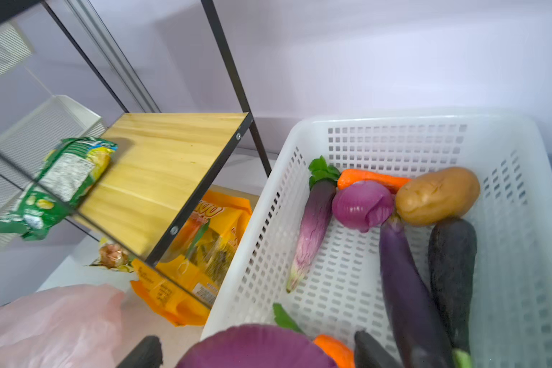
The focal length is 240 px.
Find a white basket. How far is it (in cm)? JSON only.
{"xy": [532, 338], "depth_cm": 17.8}
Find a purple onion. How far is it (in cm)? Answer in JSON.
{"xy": [362, 204], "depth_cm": 29.8}
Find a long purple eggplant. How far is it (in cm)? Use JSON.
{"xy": [422, 341], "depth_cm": 21.7}
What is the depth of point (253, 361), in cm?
8.0
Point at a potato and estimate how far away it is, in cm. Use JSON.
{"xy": [441, 193], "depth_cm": 27.7}
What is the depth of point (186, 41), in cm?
44.6
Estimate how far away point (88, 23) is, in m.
0.515
